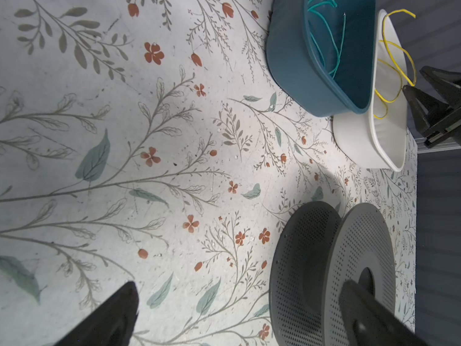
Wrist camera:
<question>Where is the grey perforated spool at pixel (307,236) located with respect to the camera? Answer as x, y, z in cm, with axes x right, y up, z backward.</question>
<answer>(9.3, -7.9, -28.3)</answer>
